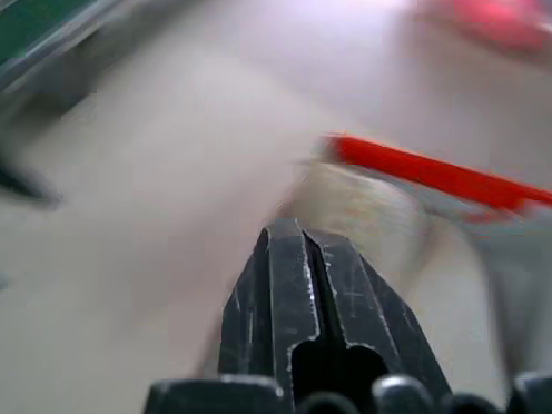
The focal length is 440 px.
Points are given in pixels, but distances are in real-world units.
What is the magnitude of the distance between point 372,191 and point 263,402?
178 millimetres

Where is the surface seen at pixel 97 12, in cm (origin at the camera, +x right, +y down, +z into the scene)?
(-16.6, -18.0, 40.9)

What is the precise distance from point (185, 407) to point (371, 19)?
441 millimetres

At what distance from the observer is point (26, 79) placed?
387mm

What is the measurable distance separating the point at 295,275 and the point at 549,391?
0.039 m

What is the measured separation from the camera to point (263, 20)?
0.455 metres

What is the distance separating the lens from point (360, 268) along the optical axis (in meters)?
0.077

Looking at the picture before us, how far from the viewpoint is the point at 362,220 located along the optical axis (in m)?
0.218

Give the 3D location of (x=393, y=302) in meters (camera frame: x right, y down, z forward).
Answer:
(0.019, 0.016, 0.072)

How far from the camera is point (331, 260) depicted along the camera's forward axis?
0.078 metres

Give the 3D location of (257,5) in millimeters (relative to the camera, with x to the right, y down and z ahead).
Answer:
(-19, -214, 470)

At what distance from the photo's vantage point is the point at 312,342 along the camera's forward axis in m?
0.063

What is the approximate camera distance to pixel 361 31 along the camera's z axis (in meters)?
0.423

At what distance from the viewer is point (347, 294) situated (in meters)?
0.071

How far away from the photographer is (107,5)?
412 mm
